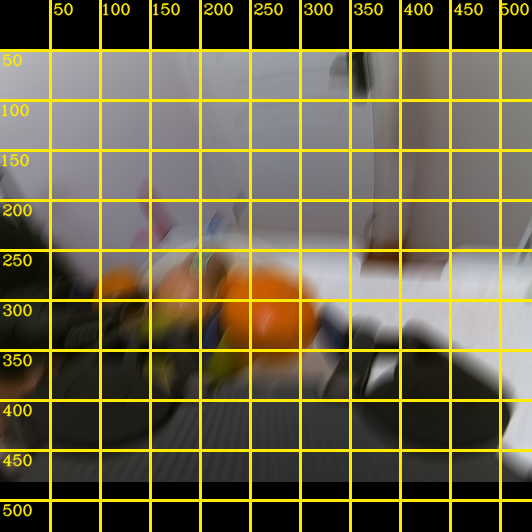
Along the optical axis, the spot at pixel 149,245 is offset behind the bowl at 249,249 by 592 millimetres.
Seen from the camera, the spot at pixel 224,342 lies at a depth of 198 millimetres.
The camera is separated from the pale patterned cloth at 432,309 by 224 millimetres.
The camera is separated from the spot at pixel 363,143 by 959 millimetres.
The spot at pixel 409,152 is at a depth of 907 millimetres.
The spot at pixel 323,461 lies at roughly 33 millimetres from the camera.
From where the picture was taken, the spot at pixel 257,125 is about 1046 millimetres away.
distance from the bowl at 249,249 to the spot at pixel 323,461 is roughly 274 millimetres
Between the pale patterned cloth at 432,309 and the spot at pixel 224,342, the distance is 218 millimetres.
